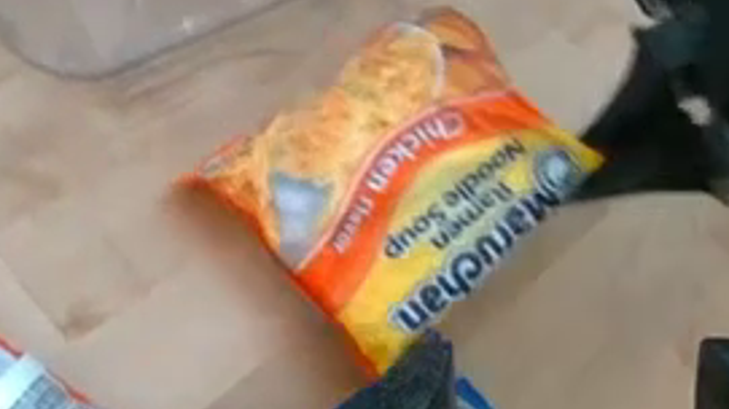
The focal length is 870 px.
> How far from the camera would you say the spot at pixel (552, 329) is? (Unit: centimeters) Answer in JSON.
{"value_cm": 40.3}
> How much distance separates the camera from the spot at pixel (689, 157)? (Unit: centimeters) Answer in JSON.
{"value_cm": 33.1}
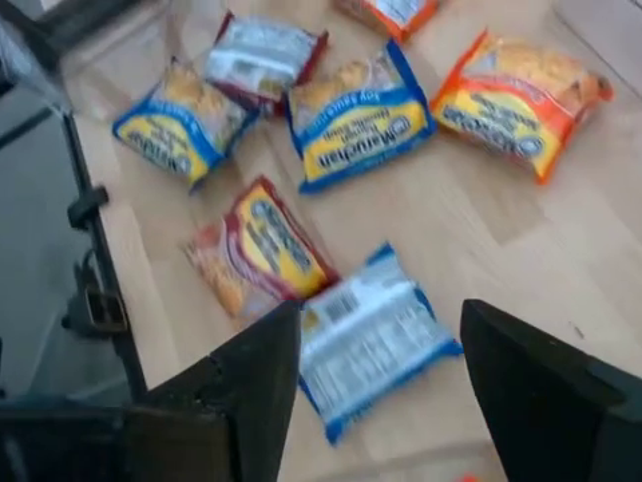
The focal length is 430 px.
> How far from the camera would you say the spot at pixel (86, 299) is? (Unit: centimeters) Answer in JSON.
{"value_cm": 44.1}
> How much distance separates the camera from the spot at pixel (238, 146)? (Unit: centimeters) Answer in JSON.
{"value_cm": 49.7}
